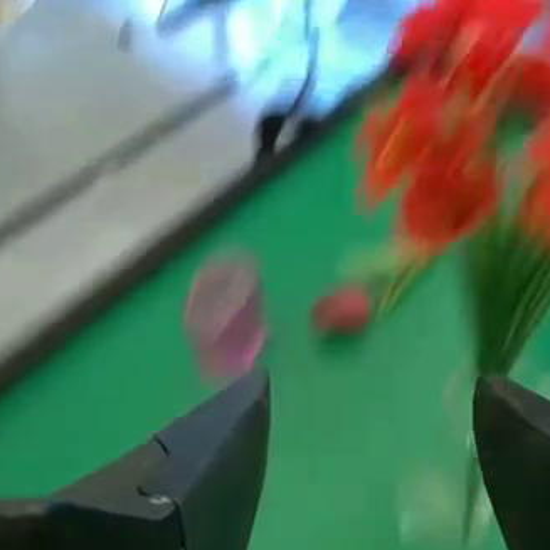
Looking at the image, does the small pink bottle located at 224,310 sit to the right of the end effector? no
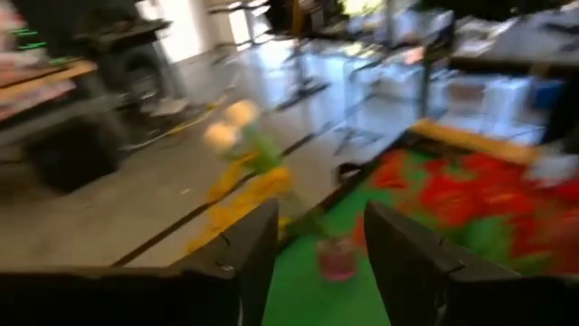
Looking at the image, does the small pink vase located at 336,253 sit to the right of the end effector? yes
